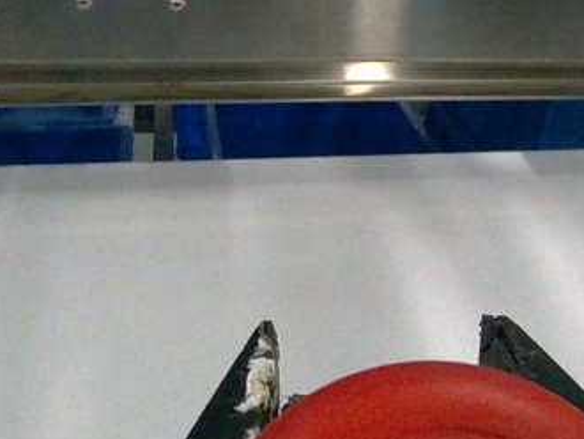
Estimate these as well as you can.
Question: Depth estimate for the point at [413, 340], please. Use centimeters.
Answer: 45.6 centimeters

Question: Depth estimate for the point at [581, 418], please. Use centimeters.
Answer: 7.0 centimeters

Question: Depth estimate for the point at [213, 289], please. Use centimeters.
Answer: 47.7 centimeters

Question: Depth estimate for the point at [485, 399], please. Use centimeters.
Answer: 6.5 centimeters

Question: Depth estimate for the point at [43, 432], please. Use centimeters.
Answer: 39.4 centimeters

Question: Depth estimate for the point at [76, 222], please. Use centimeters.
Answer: 51.3 centimeters

